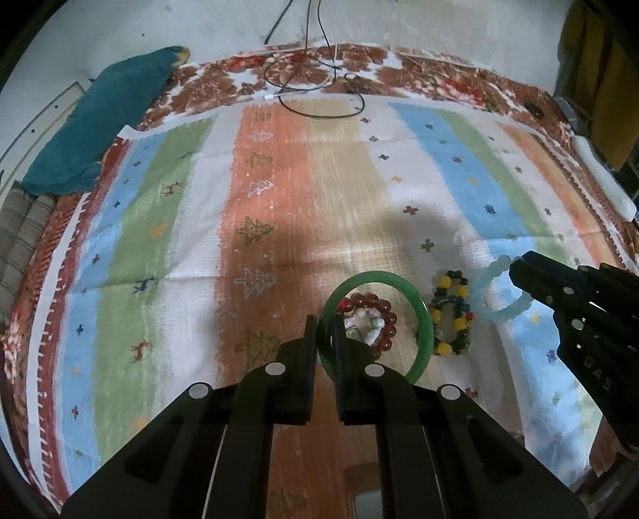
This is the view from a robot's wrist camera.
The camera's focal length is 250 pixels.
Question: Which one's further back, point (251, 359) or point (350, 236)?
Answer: point (350, 236)

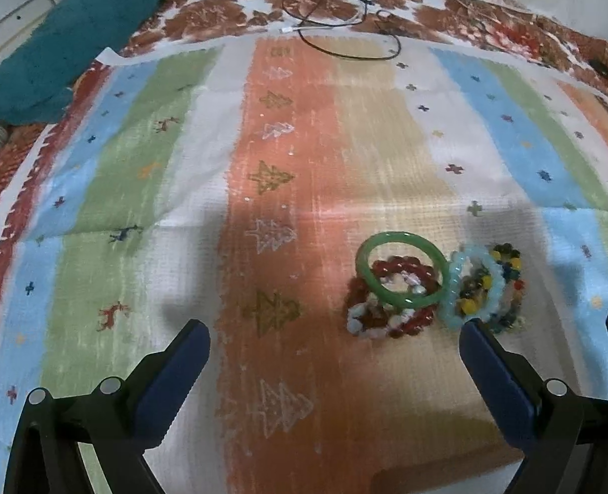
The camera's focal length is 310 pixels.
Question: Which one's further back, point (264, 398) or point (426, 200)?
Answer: point (426, 200)

